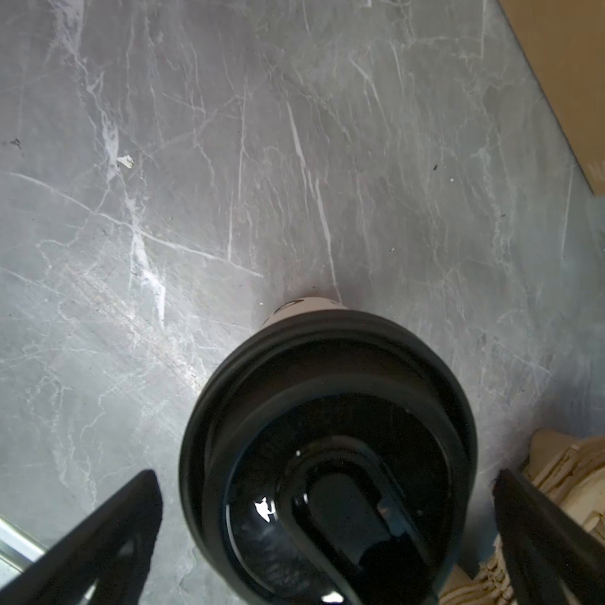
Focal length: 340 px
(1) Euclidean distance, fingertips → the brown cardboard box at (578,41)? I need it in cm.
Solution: about 22 centimetres
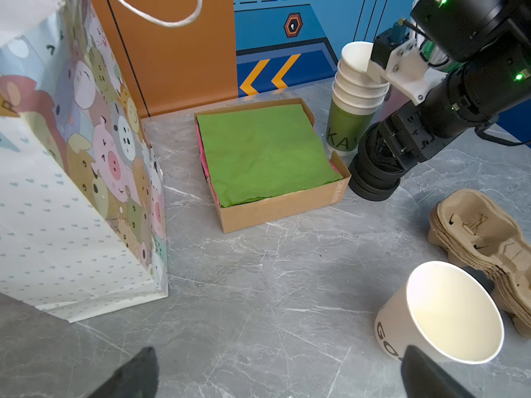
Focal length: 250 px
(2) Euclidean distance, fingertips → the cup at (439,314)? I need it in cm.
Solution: about 27 centimetres
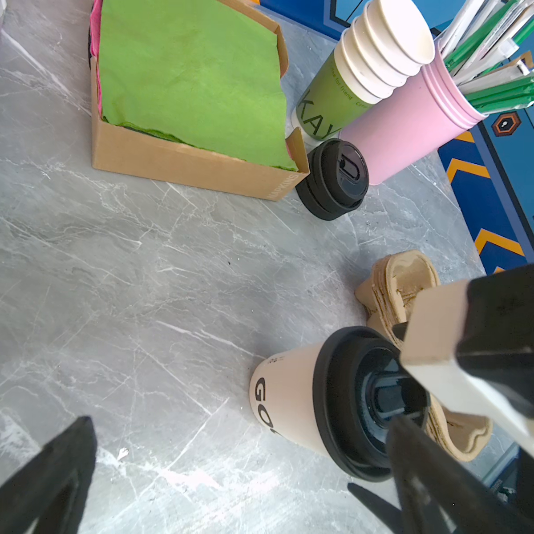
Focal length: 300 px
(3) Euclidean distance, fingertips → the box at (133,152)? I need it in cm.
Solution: about 23 centimetres
